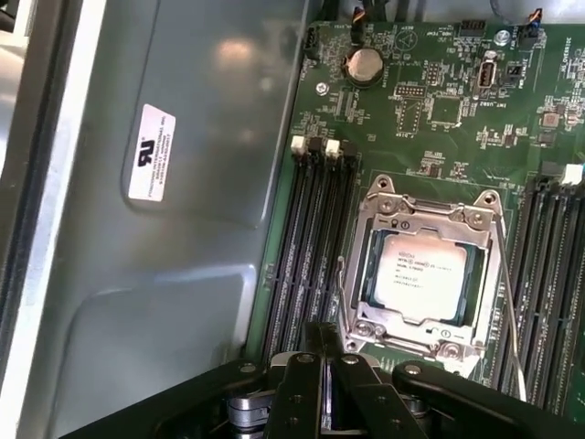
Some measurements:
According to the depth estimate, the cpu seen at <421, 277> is 7.4 inches from the camera.
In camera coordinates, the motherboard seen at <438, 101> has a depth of 7.8 inches.
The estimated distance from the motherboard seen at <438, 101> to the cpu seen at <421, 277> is 3.8 inches.
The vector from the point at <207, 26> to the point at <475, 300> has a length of 6.9 inches.
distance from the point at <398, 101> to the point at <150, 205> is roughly 5.9 inches
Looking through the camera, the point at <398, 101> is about 8.1 inches away.
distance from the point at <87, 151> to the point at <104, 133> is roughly 0.3 inches
